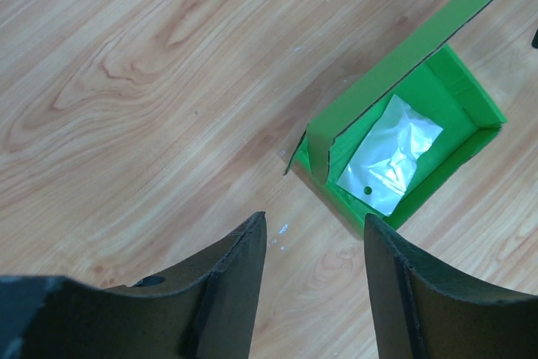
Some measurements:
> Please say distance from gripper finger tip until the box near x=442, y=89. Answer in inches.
The gap from the gripper tips to the box is around 6 inches.
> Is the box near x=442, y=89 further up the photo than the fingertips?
Yes.
